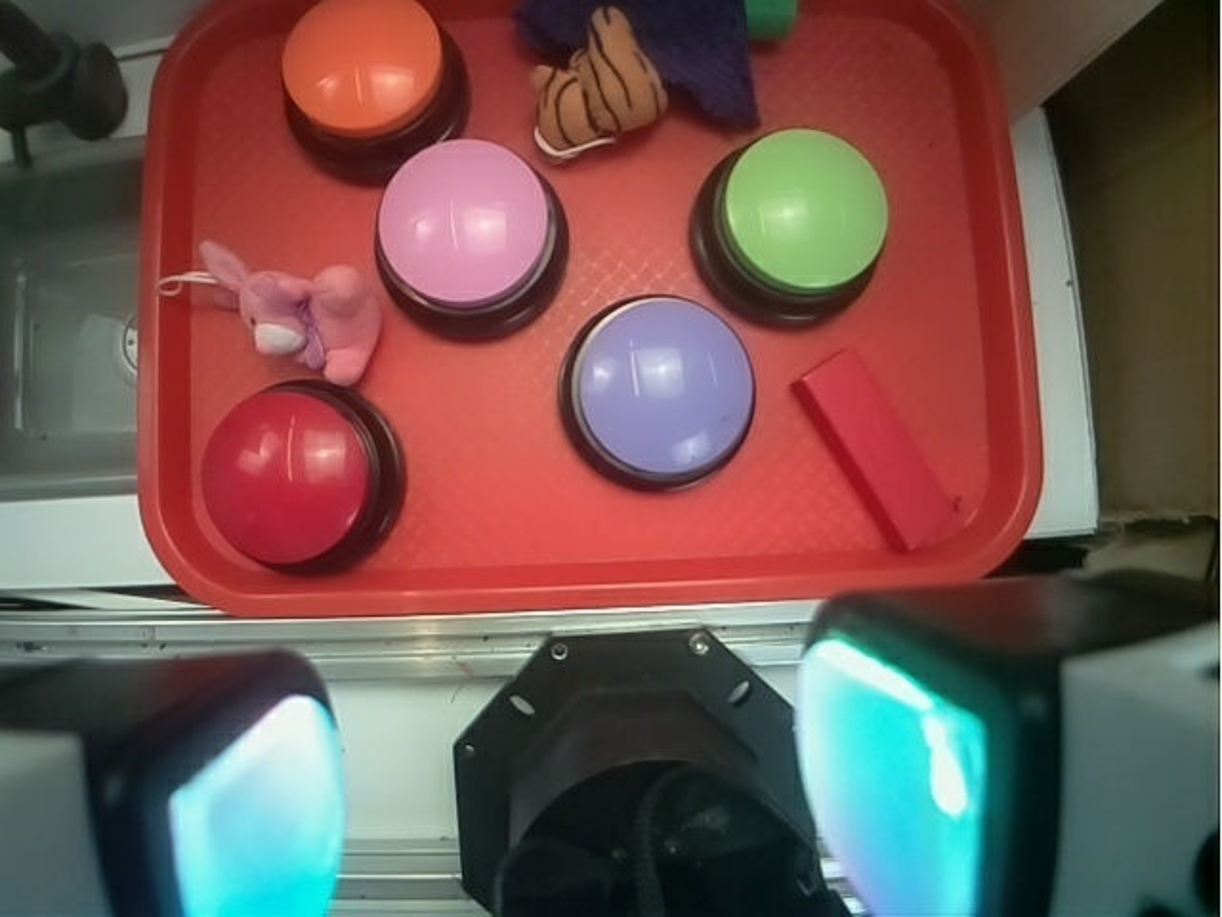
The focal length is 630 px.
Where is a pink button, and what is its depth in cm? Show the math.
Pixel: (468, 232)
Endpoints: (377, 230), (558, 230)
Apparent size = 558 - 377 = 181 px
Physical size ≈ 7.4 cm
Depth = focal length × physical size / apparent size = 630 × 7.4 / 181 = 25.8 cm
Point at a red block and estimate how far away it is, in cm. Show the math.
Pixel: (873, 447)
Endpoints: (819, 366), (936, 541)
Apparent size = √((936 - 819)² + (541 - 366)²) = 211 px
Physical size ≈ 9.7 cm
Depth = focal length × physical size / apparent size = 630 × 9.7 / 211 = 29.0 cm
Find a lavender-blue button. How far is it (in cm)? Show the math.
Pixel: (665, 388)
Endpoints: (562, 393), (755, 393)
Apparent size = 755 - 562 = 193 px
Physical size ≈ 8.0 cm
Depth = focal length × physical size / apparent size = 630 × 8.0 / 193 = 26.1 cm
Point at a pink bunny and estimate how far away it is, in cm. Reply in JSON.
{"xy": [308, 319], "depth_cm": 25.9}
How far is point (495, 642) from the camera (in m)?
0.28
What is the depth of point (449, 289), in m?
0.25
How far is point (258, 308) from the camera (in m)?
0.25
